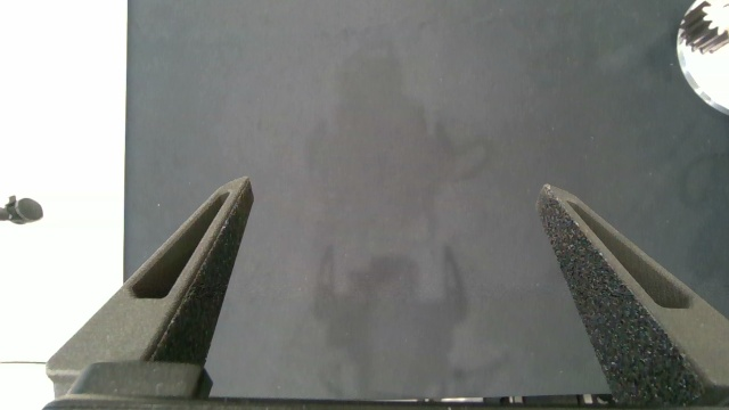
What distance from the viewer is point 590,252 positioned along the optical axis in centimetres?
9.4

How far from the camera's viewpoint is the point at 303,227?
0.339 metres

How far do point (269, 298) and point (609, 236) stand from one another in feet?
0.953

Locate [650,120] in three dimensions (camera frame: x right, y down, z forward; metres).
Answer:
(0.261, -0.077, 0.333)

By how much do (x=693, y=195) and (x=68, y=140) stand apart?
1.916 ft

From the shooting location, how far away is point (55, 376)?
6.3cm

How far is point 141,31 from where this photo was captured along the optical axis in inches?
14.38

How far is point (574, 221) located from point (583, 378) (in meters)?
0.286

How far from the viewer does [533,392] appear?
0.313m

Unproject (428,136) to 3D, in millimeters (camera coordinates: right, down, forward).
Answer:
(60, -63, 342)

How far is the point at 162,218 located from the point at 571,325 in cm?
38.0

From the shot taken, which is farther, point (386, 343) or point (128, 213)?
point (128, 213)

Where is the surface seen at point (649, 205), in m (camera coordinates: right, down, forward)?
(0.254, 0.001, 0.325)

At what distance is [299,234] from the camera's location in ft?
1.110

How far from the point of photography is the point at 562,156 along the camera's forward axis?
33.3cm

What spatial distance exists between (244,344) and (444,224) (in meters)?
0.210

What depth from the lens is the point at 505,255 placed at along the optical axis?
327 mm

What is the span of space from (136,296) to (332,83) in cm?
30.6

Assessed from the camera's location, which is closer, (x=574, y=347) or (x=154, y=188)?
(x=574, y=347)

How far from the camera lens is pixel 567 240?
10.6 centimetres
